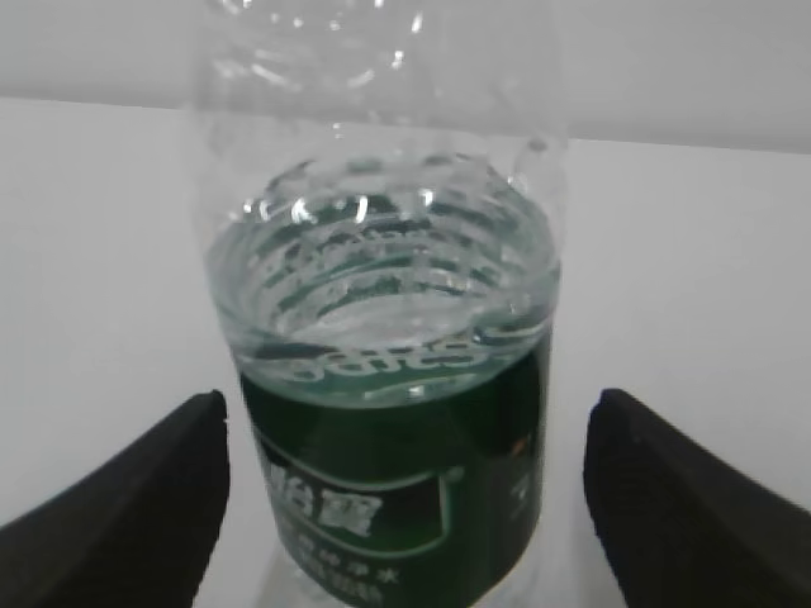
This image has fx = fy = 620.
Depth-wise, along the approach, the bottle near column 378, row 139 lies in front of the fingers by 27.1 centimetres.
